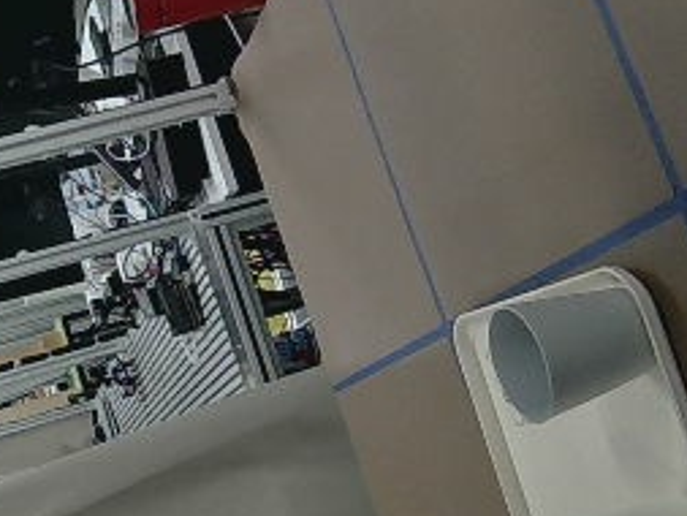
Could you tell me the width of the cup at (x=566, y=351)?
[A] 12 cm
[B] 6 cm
B
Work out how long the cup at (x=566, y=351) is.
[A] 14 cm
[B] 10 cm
B
